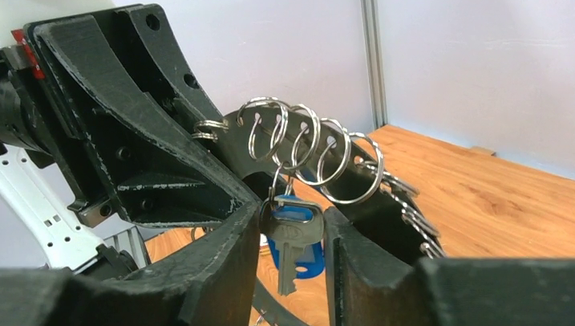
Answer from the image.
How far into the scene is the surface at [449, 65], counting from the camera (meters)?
I'd estimate 0.761 meters.
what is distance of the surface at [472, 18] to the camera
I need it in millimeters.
That's 672 millimeters.
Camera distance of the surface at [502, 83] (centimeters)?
About 66.7 centimeters from the camera.
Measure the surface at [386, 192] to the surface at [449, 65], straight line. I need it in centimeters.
Estimated: 77.7 centimeters.
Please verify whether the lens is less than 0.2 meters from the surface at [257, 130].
Yes
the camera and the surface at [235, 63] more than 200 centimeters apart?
No
